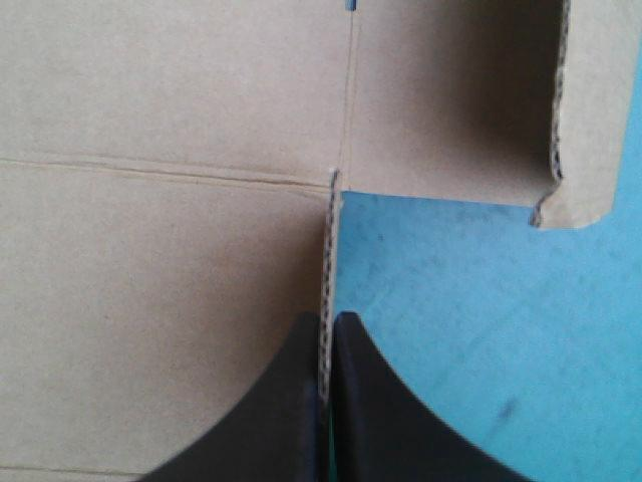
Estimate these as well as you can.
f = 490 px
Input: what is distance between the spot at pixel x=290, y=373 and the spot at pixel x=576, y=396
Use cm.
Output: Just about 16.3 centimetres.
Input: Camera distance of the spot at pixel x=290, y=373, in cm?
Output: Approximately 9.0 centimetres.
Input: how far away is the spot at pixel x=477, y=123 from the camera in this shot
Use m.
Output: Estimated at 0.175 metres.
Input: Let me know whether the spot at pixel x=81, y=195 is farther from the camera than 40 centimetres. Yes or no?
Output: no
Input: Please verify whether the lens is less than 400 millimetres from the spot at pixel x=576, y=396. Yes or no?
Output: yes
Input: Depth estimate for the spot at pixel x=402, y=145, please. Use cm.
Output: The spot at pixel x=402, y=145 sits about 17.5 centimetres away.
